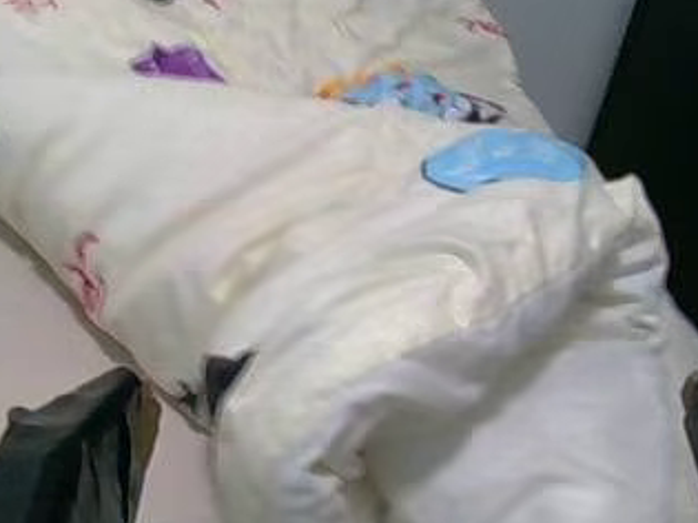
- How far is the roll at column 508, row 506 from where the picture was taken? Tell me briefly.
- Roughly 40.4 centimeters.
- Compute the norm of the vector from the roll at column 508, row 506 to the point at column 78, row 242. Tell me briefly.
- Around 28.1 centimeters.
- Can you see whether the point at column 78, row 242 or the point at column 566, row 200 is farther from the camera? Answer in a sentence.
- That would be the point at column 78, row 242.
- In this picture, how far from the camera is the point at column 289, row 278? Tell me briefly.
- Roughly 42.2 centimeters from the viewpoint.
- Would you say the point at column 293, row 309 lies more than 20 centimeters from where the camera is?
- Yep.
